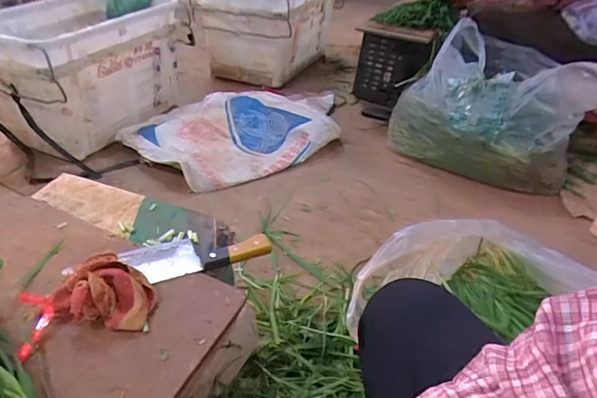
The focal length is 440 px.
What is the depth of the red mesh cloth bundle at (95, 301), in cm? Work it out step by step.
Opposite edges: (20, 346), (154, 311)
Physical size ≈ 16.0 cm
Size in pixels = sqrt((154 - 20)^2 + (346 - 311)^2) = 138 px
Distance = focal length * physical size / size in pixels = 440 * 16.0 / 138 = 51.0 cm
